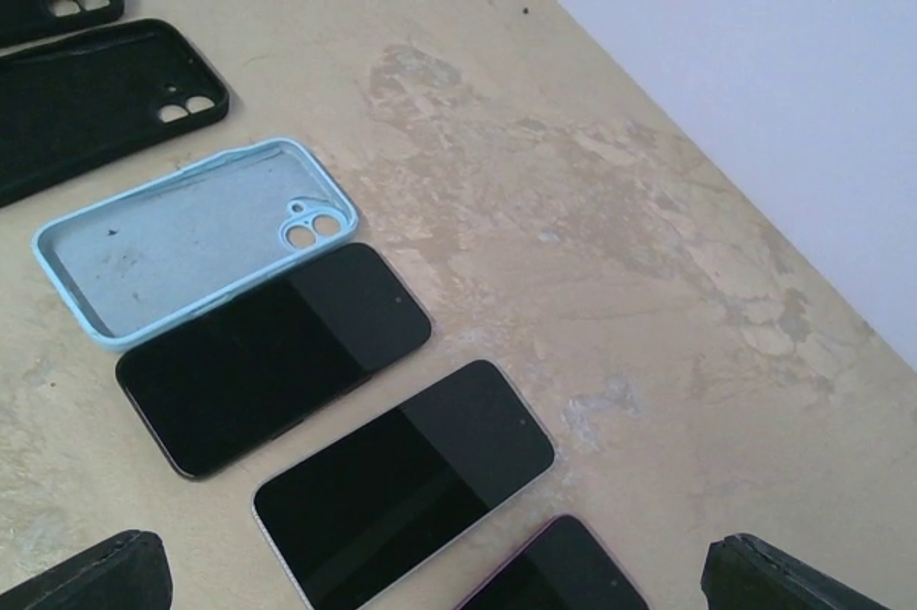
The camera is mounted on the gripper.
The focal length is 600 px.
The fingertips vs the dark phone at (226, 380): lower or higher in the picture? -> Lower.
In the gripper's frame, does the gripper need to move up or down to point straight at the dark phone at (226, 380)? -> down
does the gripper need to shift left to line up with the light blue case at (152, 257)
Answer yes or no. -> Yes.
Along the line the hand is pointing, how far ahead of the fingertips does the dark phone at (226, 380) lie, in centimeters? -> 17.6
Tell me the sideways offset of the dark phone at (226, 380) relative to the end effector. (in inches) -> left: 3.9
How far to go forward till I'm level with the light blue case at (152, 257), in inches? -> 8.6
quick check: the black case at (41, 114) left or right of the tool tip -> left
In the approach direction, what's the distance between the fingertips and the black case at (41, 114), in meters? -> 0.262
